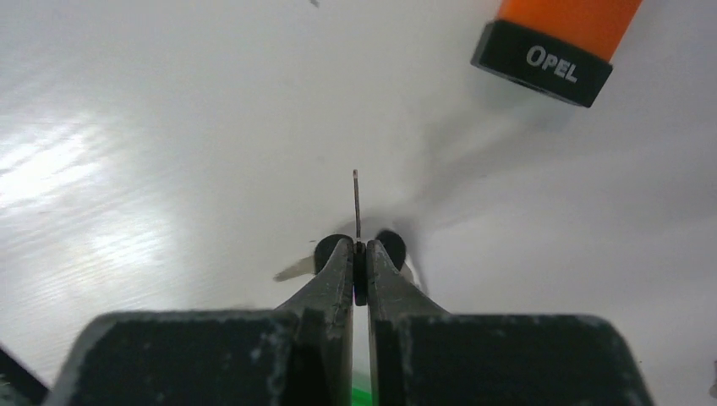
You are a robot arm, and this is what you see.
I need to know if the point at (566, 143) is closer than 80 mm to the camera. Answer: No
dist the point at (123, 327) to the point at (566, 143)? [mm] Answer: ~172 mm
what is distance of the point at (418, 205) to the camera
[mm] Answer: ~175 mm
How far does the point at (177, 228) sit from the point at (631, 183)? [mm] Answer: ~222 mm
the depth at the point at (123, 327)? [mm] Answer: ~34 mm
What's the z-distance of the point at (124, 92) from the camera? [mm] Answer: ~158 mm
